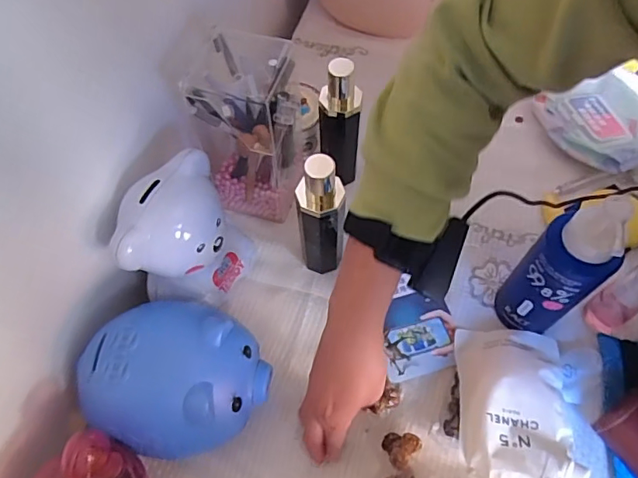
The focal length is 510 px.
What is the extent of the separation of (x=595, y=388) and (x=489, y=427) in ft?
0.427

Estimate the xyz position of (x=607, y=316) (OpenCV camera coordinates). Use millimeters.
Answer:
(308, 83, 545)

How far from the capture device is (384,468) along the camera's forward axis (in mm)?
491

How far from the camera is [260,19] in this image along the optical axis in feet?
3.025

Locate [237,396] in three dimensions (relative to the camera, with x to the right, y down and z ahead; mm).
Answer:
(-71, 138, 447)

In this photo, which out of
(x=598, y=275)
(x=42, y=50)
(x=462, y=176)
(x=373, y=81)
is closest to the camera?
(x=462, y=176)

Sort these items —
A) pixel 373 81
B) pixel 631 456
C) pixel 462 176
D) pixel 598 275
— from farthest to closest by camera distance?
pixel 373 81 > pixel 631 456 > pixel 598 275 > pixel 462 176

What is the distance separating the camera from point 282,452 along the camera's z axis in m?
0.510

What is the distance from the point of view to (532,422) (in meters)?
0.479

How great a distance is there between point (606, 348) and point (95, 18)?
3.195ft

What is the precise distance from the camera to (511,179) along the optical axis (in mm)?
648

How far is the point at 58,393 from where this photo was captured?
18.50 inches

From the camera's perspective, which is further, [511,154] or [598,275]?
[511,154]

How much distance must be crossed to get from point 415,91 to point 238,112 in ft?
0.859

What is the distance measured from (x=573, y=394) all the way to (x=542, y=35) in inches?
14.76

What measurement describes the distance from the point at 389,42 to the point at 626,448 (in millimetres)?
616

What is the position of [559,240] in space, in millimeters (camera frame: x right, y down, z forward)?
(209, 2, 444)

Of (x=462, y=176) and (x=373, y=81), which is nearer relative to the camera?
(x=462, y=176)

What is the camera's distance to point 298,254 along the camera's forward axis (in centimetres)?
61.0

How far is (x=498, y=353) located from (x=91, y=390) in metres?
0.387

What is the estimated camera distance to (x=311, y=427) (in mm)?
459

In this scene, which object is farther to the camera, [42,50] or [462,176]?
[42,50]

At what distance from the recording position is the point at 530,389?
0.494 metres
